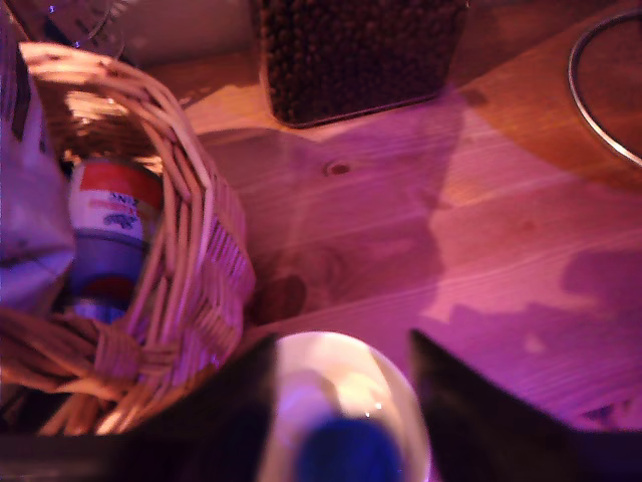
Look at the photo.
How far from the camera would you say the surface at x=210, y=196 is (cm)? -> 16.4 centimetres.
Find the depth of the surface at x=524, y=372. Measure in cm. -> 25.6 centimetres.
Need the closer of the surface at x=140, y=110 and the surface at x=326, y=258 to the camera. -> The surface at x=140, y=110.
depth check: the surface at x=447, y=137 vs the surface at x=415, y=303, which is farther -> The surface at x=447, y=137.
What's the distance to the surface at x=252, y=332 from the camera position (cm)? -> 26.6 centimetres.
